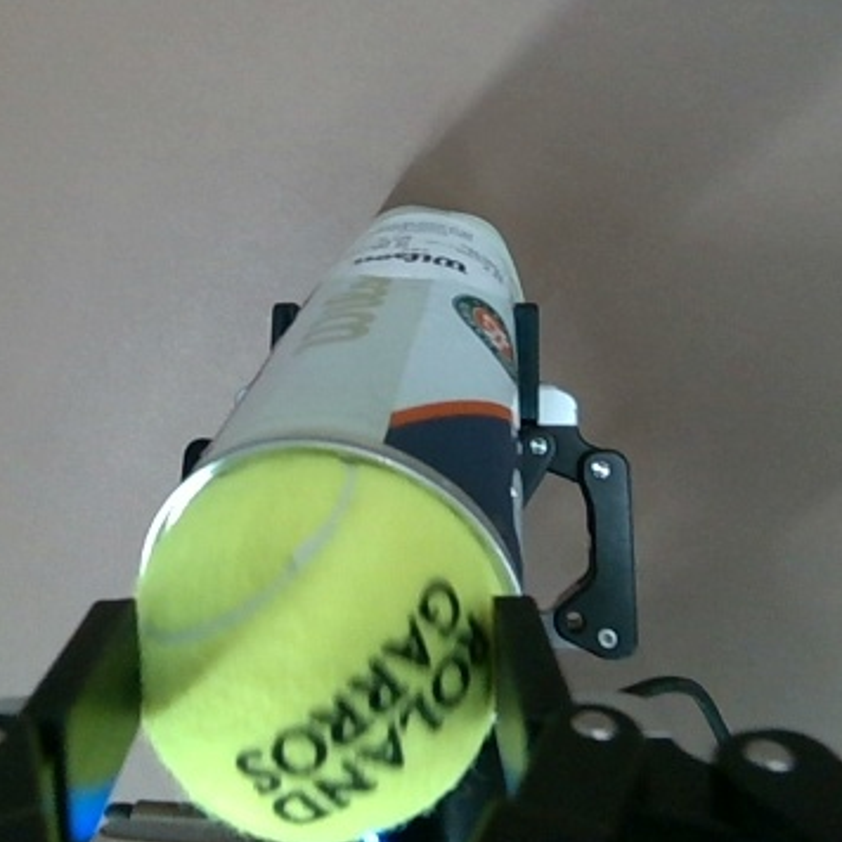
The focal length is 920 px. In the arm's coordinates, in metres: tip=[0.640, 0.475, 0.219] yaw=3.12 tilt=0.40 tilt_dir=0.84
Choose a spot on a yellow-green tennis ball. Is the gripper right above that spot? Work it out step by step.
Yellow-green tennis ball: at (318, 594)
Spot straight below the gripper: (314, 634)
Gap right in the image ≈ 0.006 m
Gap up in the image ≈ 0.022 m
Image right, in the arm's axes = (cos(yaw), sin(yaw)) = (cos(3.12), sin(3.12)) = (-1.000, 0.022)
Image up, in the arm's axes = (-sin(yaw), cos(yaw)) = (-0.022, -1.000)
Move = gap right × image right + gap up × image up = 0.006 × (-1.000, 0.022) + 0.022 × (-0.022, -1.000) = (-0.006, -0.022) m
Goal = tip + move = (0.640, 0.475) + (-0.006, -0.022) = (0.634, 0.453) m
Length of the move = √((-0.006)² + (-0.022)²) = 0.023 m
Lined up (within 0.02 m)? 0.023 ≥ 0.02, so no
